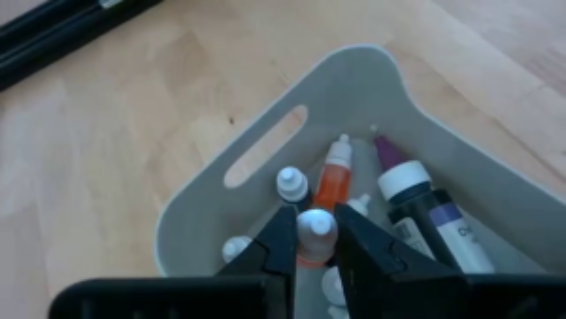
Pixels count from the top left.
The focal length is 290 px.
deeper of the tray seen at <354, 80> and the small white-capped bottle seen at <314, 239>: the tray
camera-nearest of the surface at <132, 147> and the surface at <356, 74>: the surface at <356, 74>
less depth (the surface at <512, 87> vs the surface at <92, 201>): the surface at <512, 87>
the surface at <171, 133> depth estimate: 24.2 centimetres
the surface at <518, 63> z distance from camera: 20.2 centimetres
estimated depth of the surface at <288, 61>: 24.7 centimetres
